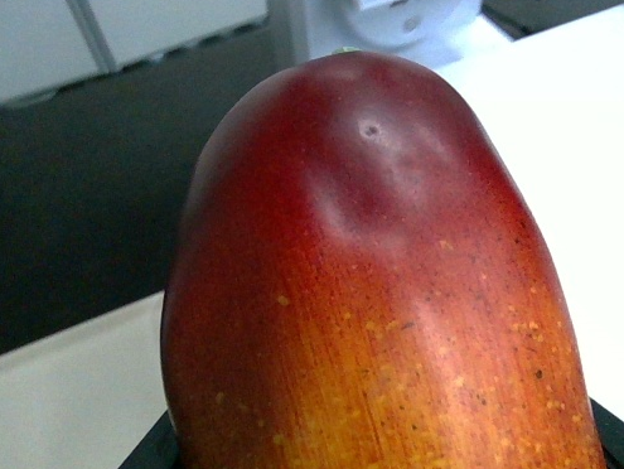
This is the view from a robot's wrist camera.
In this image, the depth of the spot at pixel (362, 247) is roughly 0.064m.
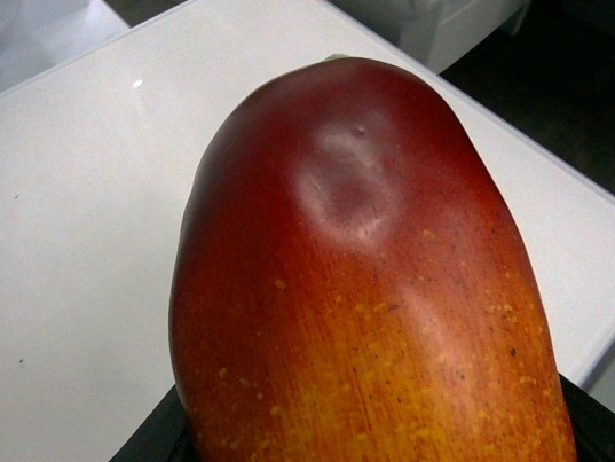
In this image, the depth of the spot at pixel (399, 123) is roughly 0.075m.
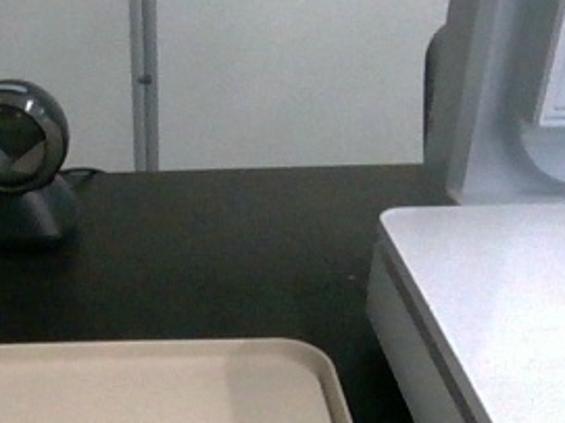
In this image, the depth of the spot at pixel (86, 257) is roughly 0.674m.
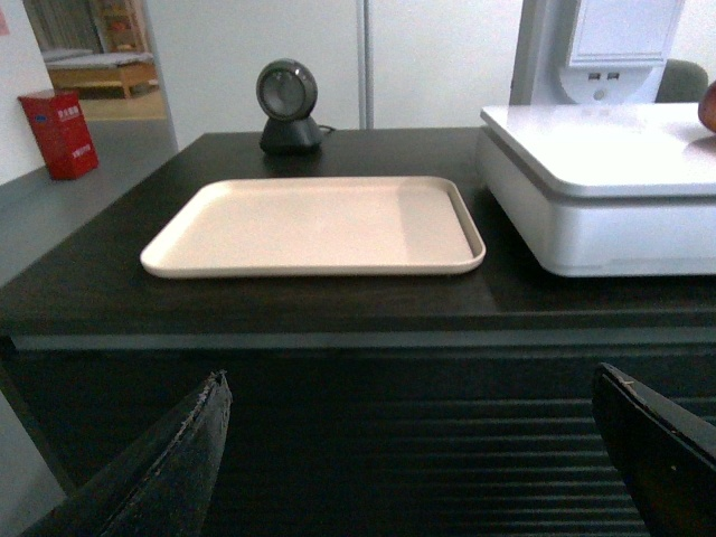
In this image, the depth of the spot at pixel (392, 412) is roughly 0.365m.
